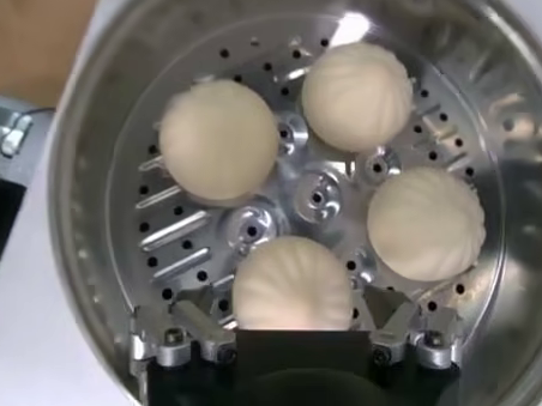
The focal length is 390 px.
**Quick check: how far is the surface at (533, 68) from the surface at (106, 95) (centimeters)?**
The distance is about 24.7 centimeters.

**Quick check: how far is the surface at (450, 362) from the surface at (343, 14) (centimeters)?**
The distance is about 24.3 centimeters.

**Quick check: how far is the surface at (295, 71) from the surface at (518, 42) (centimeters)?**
The distance is about 14.0 centimeters.

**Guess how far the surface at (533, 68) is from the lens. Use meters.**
I'd say 0.227 meters.

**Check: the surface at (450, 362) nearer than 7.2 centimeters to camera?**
no

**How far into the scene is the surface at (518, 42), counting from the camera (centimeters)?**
Approximately 22.9 centimeters.

